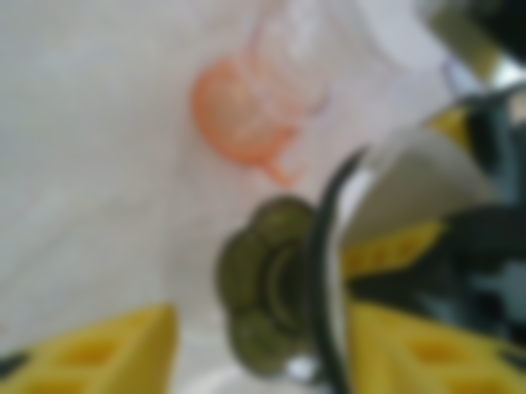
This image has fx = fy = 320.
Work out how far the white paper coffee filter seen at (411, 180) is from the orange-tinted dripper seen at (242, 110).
22.0 cm
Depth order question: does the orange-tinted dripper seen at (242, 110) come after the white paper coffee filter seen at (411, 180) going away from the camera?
yes
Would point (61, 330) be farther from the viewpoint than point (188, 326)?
no
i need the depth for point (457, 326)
9.4 cm
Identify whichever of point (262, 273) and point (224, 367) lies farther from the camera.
point (224, 367)
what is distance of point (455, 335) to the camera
6.9 cm
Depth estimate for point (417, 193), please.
12.1 cm
